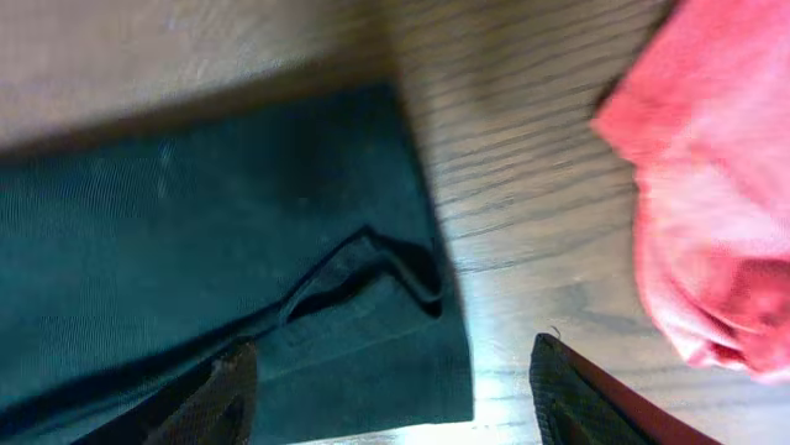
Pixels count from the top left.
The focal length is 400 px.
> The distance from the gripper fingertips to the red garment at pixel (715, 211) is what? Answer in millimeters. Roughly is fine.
Around 134 mm to the red garment at pixel (715, 211).
